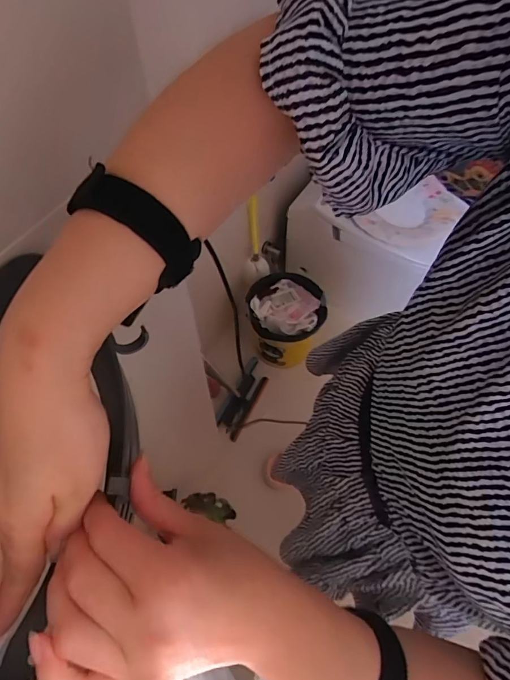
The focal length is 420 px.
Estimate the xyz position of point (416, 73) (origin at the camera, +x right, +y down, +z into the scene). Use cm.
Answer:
(8.2, -13.5, 21.5)

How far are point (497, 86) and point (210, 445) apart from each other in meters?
1.345

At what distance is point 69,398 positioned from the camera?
0.681 feet

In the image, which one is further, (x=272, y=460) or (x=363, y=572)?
(x=272, y=460)

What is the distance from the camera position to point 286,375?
174.9 cm

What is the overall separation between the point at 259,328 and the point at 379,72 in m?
1.220

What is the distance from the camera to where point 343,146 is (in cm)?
23.2

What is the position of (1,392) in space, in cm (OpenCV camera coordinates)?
(-11.8, 2.4, 19.7)

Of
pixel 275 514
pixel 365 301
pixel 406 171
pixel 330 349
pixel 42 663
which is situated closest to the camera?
pixel 42 663

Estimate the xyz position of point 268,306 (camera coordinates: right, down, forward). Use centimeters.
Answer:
(4.7, -11.7, 150.4)

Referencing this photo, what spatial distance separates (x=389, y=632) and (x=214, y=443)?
47.20 inches

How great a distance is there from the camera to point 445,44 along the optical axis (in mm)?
206

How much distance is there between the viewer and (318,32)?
200mm

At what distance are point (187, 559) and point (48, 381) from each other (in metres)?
0.112

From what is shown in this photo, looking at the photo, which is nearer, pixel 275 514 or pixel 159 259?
pixel 159 259

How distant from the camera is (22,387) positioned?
0.646 ft

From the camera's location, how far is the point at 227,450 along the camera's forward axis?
145.3 cm

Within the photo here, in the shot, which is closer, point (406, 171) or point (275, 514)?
point (406, 171)

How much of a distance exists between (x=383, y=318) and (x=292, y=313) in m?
0.873

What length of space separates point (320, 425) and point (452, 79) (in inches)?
16.66

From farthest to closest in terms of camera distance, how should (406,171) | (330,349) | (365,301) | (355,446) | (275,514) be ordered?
(365,301) > (275,514) > (330,349) > (355,446) > (406,171)

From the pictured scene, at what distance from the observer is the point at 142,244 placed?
0.703 feet

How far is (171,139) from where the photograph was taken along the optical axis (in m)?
0.264
